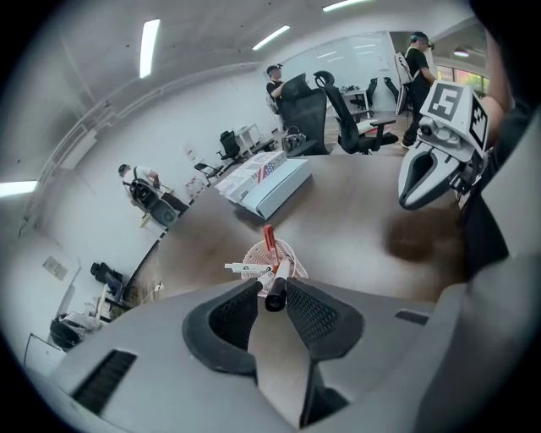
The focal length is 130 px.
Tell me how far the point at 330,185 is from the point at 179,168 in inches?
144.25

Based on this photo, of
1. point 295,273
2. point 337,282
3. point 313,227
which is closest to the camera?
point 295,273

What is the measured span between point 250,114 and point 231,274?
485.7cm

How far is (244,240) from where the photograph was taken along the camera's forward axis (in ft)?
1.210

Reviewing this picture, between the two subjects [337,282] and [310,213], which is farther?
[310,213]

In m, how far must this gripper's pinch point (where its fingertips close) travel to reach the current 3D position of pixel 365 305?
0.073

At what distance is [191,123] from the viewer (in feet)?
8.542

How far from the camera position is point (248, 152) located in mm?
3777

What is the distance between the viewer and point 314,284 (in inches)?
3.53

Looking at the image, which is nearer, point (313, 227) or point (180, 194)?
point (313, 227)

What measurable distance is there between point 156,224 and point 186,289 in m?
3.326

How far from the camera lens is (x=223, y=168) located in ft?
11.732

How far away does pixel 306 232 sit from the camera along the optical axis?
29.9 centimetres

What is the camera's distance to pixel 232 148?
3372mm

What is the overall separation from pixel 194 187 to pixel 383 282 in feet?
12.404

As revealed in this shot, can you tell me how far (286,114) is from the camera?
1010 millimetres

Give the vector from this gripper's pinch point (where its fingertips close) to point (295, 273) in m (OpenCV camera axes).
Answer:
(0.023, 0.020, 0.045)

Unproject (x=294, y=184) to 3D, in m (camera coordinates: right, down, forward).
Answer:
(0.075, -0.103, 0.406)

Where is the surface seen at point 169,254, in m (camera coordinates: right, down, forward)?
(-0.504, 0.192, 0.519)

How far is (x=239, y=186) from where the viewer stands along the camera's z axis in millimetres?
383

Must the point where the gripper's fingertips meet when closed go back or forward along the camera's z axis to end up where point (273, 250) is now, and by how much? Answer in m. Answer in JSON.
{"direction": "forward", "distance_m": 0.072}

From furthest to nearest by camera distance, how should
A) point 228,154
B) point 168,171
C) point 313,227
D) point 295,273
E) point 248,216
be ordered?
point 228,154 > point 168,171 > point 248,216 > point 313,227 > point 295,273

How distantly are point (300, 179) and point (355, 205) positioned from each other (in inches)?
7.83

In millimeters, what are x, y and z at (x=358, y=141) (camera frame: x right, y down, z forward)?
(826, -707, 970)

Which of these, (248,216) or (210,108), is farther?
(210,108)

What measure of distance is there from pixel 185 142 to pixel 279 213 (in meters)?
3.732

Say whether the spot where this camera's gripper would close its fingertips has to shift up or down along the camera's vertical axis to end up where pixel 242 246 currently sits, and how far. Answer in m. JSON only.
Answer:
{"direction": "down", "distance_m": 0.034}
